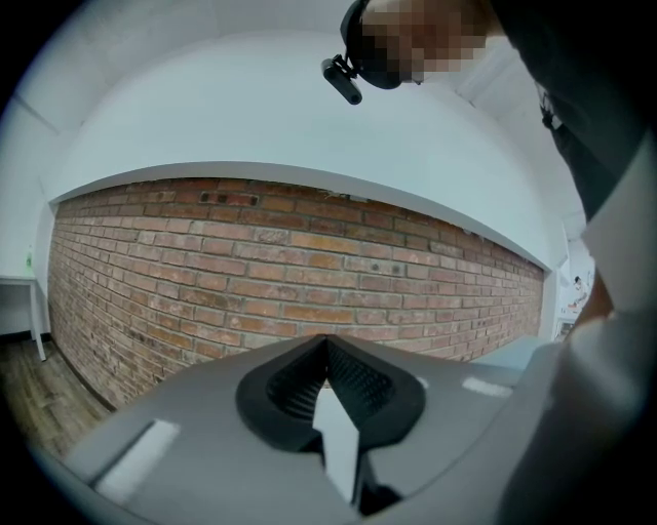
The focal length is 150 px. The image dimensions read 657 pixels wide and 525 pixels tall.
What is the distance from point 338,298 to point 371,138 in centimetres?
51.6

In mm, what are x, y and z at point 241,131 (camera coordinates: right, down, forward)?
(-252, -376, 330)

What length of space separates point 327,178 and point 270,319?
0.443 metres

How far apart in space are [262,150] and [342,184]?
0.238 metres

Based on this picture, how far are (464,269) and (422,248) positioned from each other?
29.2cm

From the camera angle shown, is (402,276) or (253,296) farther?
(402,276)

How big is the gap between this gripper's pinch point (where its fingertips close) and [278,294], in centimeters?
37.9

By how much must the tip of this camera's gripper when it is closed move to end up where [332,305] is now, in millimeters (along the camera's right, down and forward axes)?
(-1, 80, 365)

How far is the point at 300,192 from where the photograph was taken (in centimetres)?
48.9

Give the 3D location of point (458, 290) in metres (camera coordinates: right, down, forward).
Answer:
(0.584, 0.129, 0.582)

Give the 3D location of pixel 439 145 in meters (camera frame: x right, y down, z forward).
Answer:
(0.450, -0.482, 0.464)

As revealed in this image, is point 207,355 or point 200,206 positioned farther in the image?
point 200,206

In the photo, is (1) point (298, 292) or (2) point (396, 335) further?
(2) point (396, 335)

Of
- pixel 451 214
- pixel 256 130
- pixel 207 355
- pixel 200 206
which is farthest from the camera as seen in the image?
pixel 451 214

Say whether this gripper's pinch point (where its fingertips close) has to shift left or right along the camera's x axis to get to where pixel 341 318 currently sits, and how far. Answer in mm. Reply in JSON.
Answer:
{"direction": "right", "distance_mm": 29}

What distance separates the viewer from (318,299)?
1.541 ft

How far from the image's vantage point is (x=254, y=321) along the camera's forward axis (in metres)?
0.429

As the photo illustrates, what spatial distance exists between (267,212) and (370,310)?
1.520 feet

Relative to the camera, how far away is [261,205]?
1.521 feet

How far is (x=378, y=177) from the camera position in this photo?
0.387m

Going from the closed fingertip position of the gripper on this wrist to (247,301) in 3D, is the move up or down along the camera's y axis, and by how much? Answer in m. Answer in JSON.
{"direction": "down", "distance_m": 0.067}

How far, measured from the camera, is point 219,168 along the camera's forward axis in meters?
0.351

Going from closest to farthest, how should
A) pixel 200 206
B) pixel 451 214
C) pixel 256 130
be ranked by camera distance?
pixel 256 130 < pixel 200 206 < pixel 451 214

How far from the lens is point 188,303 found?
397 mm

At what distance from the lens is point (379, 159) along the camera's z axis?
1.292 feet

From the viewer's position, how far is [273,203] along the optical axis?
471mm

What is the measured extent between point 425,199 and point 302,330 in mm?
561
